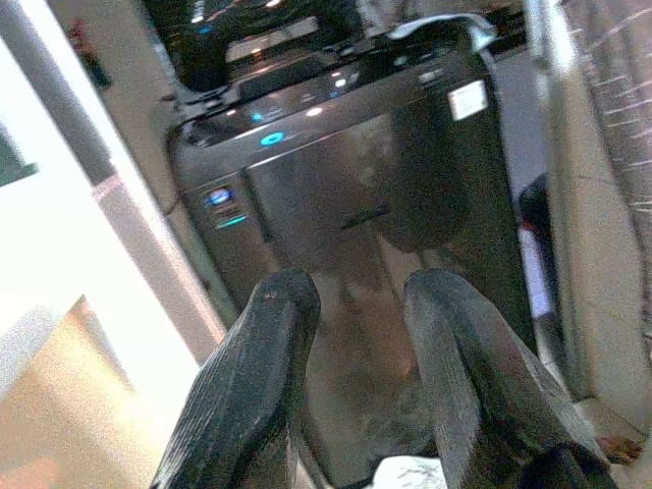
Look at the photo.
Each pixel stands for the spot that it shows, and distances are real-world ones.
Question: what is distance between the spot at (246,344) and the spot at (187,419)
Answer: 1.4 cm.

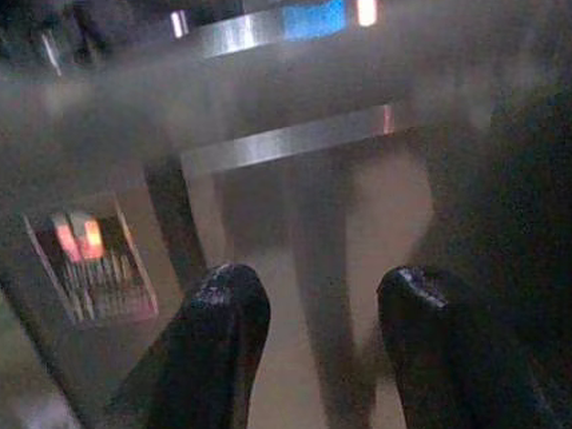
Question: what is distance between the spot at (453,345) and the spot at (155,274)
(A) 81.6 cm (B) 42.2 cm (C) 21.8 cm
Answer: C

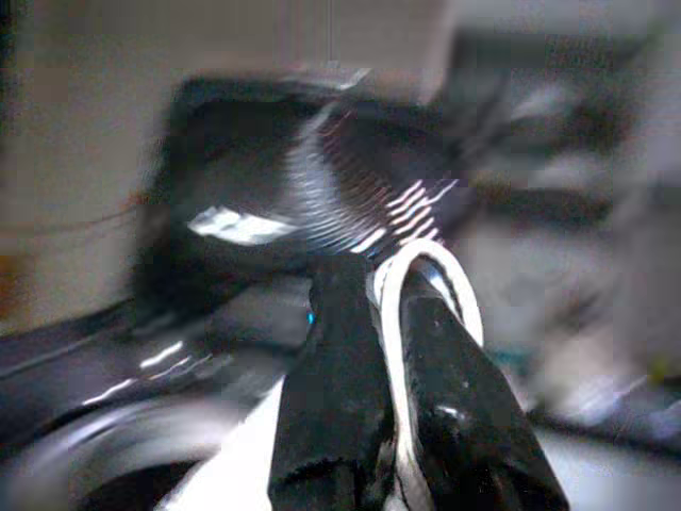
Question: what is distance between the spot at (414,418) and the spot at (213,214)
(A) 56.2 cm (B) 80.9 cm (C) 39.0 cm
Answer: A

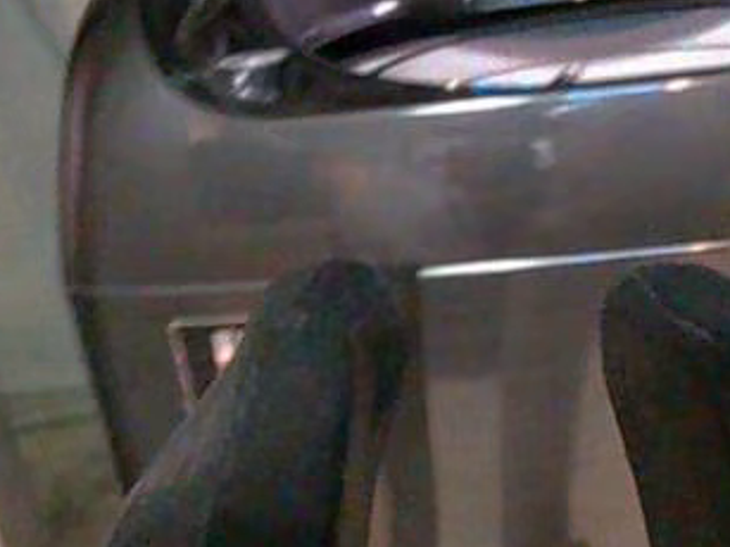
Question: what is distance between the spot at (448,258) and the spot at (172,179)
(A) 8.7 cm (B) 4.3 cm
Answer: A

